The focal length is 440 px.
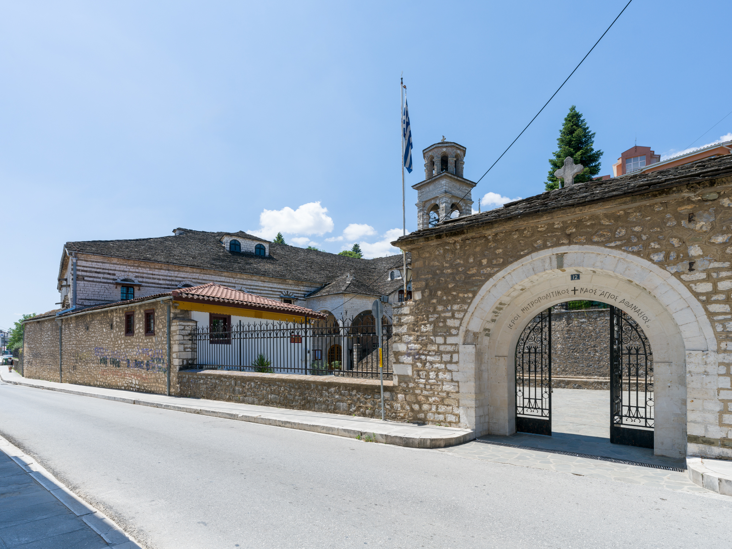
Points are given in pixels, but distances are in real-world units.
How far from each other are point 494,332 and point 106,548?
21.7 feet

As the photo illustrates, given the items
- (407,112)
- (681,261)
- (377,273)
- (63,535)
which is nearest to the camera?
(63,535)

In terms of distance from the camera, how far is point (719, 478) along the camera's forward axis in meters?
4.90

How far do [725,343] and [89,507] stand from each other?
24.8 ft

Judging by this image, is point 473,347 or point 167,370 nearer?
point 473,347

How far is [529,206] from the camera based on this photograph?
24.1ft

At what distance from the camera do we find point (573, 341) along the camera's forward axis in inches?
821

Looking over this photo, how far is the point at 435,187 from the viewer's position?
75.2 ft

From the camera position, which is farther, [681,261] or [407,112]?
[407,112]

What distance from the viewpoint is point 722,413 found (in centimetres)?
551

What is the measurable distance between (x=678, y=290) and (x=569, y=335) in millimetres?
16360

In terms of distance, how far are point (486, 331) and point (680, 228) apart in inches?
134

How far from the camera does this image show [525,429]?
28.1 feet

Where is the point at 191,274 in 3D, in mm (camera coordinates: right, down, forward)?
(-10584, 11, 26547)

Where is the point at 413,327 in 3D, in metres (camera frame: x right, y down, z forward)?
(0.92, 1.04, 8.59)

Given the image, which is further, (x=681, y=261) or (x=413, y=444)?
(x=413, y=444)

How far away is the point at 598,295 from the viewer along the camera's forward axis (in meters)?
7.47

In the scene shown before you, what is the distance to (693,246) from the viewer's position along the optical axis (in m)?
5.84

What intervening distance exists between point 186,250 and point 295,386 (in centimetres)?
1975

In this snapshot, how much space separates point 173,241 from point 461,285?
80.4ft

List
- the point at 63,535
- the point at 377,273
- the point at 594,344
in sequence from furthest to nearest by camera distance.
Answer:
the point at 377,273, the point at 594,344, the point at 63,535

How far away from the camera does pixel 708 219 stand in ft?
18.8

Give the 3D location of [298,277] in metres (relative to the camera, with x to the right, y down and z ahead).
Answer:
(-4.61, 0.21, 29.91)
